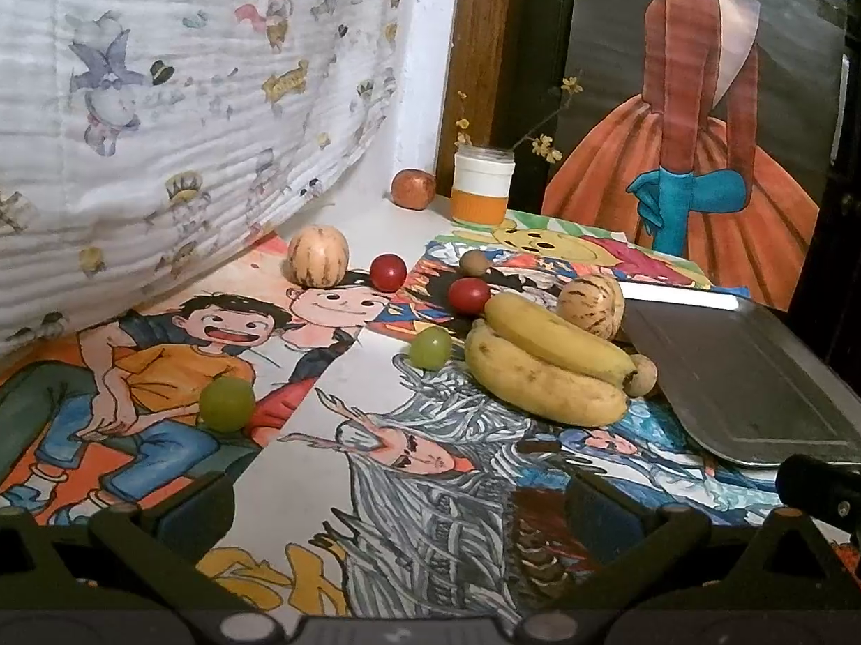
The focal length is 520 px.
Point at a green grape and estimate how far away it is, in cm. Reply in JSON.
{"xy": [430, 348], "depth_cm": 30.5}
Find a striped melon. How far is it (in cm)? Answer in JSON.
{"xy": [318, 250], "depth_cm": 39.9}
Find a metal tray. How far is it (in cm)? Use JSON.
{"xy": [752, 395], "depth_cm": 33.0}
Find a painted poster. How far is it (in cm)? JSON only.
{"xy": [706, 58], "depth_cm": 75.2}
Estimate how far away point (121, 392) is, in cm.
24.1
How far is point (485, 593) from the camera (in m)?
0.159
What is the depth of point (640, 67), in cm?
80.1
